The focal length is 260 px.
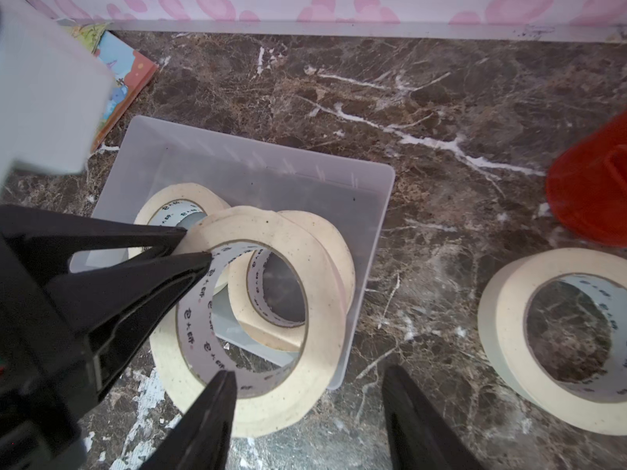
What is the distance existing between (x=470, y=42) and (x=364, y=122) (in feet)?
0.46

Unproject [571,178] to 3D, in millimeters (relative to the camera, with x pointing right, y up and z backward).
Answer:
(212, 44, -226)

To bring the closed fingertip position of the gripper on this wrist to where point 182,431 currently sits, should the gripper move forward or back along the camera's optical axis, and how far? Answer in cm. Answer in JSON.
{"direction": "back", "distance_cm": 3.1}

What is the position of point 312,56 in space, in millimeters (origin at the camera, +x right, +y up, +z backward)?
(-2, 211, -335)

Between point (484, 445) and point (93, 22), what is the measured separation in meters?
0.75

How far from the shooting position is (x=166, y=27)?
397mm

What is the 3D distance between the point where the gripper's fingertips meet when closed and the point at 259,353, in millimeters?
187

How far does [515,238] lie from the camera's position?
249mm

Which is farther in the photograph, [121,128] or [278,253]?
[121,128]

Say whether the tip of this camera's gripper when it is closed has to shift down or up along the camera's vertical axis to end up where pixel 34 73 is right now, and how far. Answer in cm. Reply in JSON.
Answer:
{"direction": "up", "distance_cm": 7.9}

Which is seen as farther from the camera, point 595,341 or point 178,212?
point 178,212

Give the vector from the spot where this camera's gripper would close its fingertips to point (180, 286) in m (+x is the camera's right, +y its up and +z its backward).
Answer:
(-0.066, 0.026, -0.039)

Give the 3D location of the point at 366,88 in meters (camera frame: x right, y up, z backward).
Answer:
(0.062, 0.159, -0.311)

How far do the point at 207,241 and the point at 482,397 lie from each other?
251 mm

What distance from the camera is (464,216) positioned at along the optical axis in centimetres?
26.1

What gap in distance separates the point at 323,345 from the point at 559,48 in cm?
37.1

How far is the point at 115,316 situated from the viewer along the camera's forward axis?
0.10 m

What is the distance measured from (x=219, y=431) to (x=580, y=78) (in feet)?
1.32

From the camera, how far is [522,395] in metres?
0.21

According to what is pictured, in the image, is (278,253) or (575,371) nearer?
(278,253)

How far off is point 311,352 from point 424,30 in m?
0.36

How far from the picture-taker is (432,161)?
0.912ft

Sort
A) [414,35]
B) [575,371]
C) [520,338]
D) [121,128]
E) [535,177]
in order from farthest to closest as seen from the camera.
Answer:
1. [121,128]
2. [414,35]
3. [535,177]
4. [575,371]
5. [520,338]

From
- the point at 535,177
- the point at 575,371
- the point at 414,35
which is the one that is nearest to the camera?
the point at 575,371

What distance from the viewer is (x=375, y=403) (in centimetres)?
24.0

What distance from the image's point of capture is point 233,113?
1.112 feet

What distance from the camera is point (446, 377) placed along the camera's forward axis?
0.23m
